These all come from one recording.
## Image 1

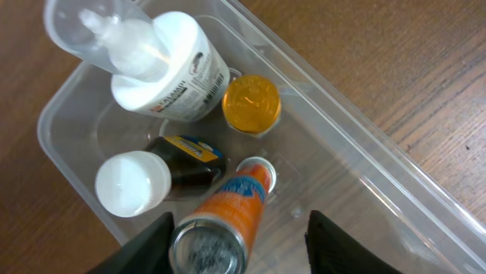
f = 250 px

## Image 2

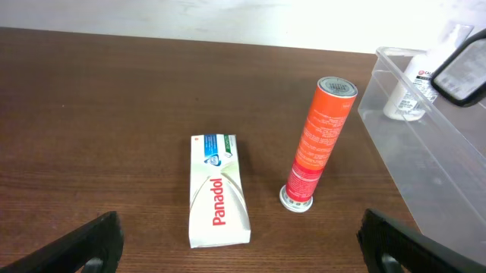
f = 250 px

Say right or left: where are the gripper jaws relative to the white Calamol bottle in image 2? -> Left.
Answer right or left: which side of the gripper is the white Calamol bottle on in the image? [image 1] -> Left.
